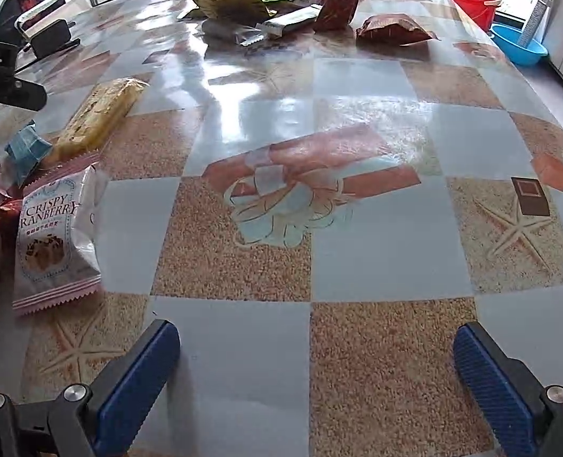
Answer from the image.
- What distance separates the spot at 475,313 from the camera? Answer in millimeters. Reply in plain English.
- Roughly 107 millimeters.
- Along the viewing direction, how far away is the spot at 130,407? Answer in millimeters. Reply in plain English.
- About 74 millimeters from the camera.
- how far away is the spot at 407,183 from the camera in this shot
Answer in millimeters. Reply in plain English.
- Close to 145 millimeters.
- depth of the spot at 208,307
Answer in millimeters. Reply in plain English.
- The depth is 121 millimeters.
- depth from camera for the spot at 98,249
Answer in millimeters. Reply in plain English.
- Somewhere near 140 millimeters.
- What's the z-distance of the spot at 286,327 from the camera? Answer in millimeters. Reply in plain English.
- It's roughly 114 millimeters from the lens.
